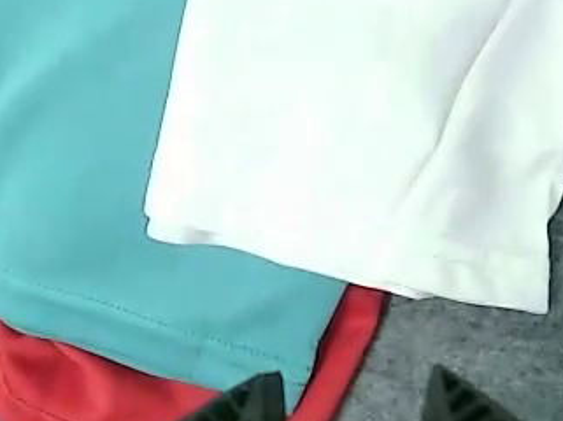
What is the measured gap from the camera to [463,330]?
272 mm

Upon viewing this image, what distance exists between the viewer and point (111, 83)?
0.238 meters

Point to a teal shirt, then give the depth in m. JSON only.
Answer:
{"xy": [71, 135], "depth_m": 0.246}

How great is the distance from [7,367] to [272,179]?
12.1 cm

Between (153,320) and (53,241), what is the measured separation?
40 millimetres

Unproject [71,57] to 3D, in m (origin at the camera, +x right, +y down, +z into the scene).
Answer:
(-0.062, -0.045, 0.241)

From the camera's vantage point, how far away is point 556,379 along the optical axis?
0.867 ft

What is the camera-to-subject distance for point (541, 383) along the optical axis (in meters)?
0.265

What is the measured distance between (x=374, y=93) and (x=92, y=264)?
4.08 inches

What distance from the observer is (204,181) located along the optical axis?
0.758 ft

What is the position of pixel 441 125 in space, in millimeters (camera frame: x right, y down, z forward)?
(48, -26, 237)

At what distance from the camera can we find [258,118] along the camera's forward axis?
0.228 metres

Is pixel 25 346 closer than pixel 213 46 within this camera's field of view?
No

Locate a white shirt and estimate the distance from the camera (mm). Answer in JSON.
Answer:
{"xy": [414, 83], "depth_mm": 232}

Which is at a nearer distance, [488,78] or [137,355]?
[488,78]

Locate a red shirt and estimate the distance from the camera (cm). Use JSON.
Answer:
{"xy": [83, 392], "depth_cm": 27.4}

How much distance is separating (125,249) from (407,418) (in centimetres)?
11.2

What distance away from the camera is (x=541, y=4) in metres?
0.242

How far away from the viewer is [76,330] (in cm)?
26.5
